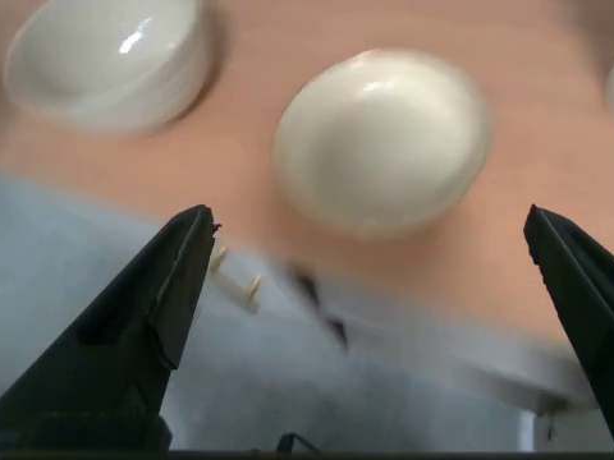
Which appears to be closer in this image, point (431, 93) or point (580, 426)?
point (431, 93)

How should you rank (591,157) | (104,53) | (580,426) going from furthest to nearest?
(580,426)
(104,53)
(591,157)

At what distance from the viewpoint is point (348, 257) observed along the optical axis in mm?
286

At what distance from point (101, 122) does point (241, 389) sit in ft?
2.829

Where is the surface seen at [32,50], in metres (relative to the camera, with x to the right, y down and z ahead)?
(-0.216, -0.142, 0.346)

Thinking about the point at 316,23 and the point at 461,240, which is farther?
the point at 316,23

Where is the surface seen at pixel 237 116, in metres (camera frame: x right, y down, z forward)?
(-0.058, -0.096, 0.358)

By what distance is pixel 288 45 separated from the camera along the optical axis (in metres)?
0.383

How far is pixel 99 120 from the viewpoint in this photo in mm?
311

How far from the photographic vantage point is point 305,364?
1.009 m

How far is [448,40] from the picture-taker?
35.1 cm

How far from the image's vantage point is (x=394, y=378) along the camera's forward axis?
93.7cm

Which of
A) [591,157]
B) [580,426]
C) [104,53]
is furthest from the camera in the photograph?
[580,426]

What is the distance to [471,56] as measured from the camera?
33.5 cm

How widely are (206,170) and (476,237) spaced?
8.44 inches

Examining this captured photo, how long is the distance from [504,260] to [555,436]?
550 millimetres

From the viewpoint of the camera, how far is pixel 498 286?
24.9cm

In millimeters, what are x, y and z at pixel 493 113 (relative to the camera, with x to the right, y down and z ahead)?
(138, -87, 299)

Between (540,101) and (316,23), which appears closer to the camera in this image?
(540,101)

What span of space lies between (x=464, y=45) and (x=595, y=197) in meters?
0.172

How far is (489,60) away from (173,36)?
0.279 metres

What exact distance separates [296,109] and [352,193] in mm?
78

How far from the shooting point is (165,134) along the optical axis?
37.1cm
